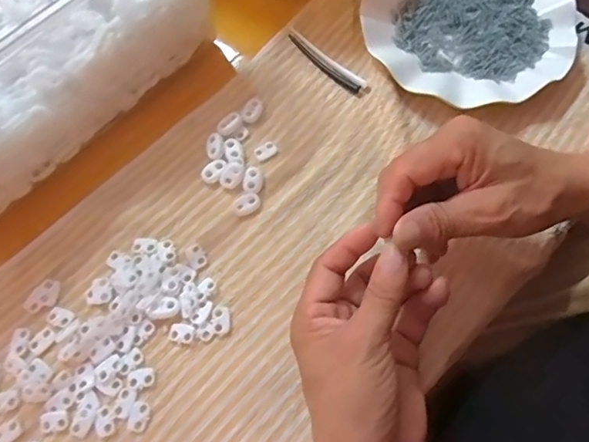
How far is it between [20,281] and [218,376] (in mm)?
164

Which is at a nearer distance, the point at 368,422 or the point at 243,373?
the point at 368,422

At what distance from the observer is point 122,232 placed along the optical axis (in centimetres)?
40.1

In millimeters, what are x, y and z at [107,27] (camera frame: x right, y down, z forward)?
(-125, -132, 348)

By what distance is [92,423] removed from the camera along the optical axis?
0.351m

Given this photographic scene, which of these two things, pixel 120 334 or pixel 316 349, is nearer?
pixel 316 349

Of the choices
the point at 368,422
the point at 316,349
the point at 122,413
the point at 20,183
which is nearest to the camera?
the point at 368,422

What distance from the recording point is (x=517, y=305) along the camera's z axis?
15.55 inches

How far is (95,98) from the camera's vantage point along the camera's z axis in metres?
0.384

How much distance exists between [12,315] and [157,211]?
120 mm

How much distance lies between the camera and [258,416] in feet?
1.135

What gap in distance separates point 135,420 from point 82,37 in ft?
0.860

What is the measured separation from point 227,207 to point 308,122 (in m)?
0.098

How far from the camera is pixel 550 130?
15.54 inches

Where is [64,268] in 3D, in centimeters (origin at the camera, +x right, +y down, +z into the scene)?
(-16.7, 3.4, 39.4)

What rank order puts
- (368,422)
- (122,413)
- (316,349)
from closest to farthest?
(368,422) → (316,349) → (122,413)

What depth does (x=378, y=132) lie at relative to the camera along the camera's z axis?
40.1 cm

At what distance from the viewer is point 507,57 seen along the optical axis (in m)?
0.403

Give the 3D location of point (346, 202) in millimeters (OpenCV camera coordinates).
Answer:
(42, -15, 388)

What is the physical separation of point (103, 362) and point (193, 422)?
7.5cm

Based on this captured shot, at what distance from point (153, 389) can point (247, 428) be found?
0.226 feet

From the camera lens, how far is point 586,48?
40.6 centimetres
